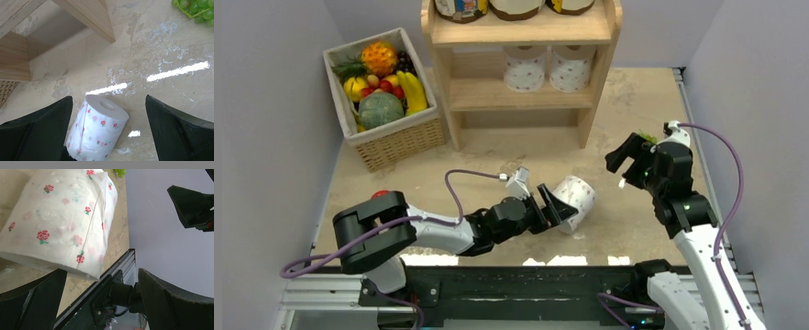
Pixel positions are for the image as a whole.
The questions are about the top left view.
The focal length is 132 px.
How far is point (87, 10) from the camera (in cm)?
25.5
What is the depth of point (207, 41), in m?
0.262
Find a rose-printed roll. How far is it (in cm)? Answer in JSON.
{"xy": [98, 129], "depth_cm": 24.7}
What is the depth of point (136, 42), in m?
0.331
